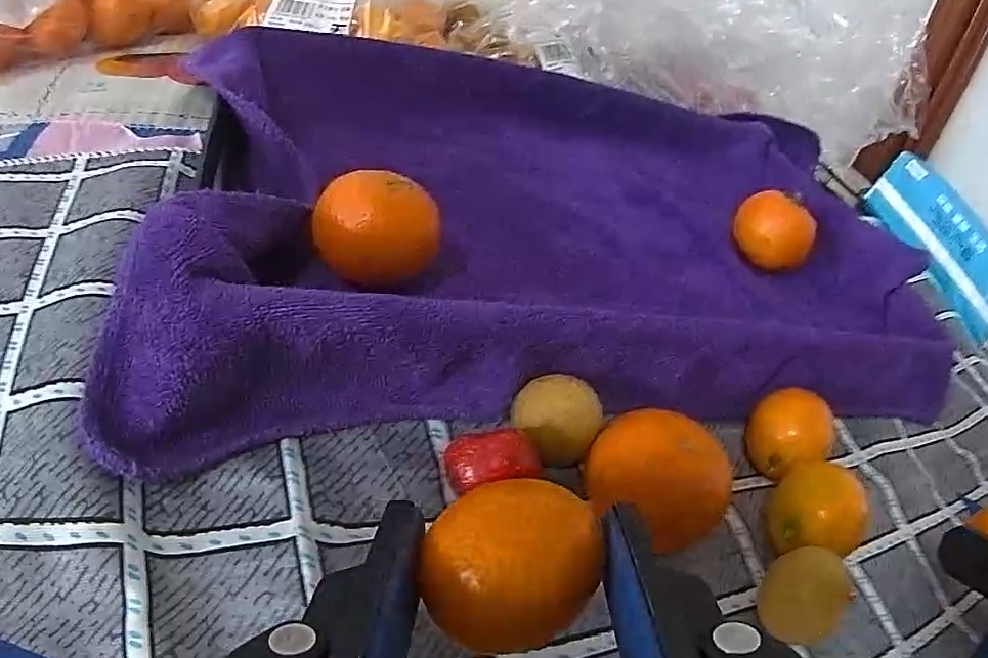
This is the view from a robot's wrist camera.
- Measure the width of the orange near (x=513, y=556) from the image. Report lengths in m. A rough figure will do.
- Around 0.03m.
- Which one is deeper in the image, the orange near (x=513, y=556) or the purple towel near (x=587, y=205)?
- The purple towel.
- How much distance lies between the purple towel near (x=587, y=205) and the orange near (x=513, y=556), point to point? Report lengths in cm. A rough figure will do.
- Around 21cm.
